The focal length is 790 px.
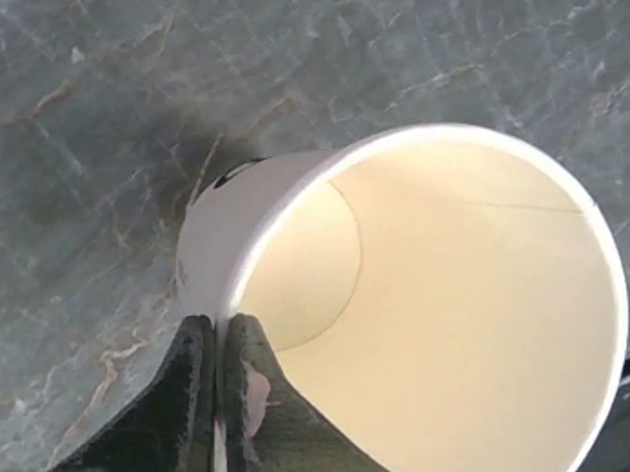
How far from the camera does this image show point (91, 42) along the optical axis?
9.89 inches

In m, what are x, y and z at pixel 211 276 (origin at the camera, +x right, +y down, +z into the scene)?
(-0.021, 0.008, 0.159)

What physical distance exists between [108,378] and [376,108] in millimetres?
141

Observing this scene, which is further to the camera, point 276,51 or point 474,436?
point 276,51

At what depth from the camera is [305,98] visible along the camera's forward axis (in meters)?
0.288

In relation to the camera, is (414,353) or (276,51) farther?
(276,51)

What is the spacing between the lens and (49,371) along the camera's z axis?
26.4 cm

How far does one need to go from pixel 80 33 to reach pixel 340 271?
0.114m

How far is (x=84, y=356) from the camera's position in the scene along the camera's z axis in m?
0.268

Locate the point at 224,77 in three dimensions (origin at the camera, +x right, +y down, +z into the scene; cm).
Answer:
(-3.2, -5.6, 27.3)

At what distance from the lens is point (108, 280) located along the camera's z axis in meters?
0.267

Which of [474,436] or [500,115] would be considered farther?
[500,115]

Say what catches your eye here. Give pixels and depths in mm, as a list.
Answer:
- white paper cup (431, 307): 213 mm

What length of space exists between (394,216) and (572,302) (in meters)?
0.060

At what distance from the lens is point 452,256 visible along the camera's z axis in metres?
0.204

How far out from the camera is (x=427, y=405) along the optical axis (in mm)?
199

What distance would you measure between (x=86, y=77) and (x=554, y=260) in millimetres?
159

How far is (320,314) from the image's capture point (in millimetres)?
241
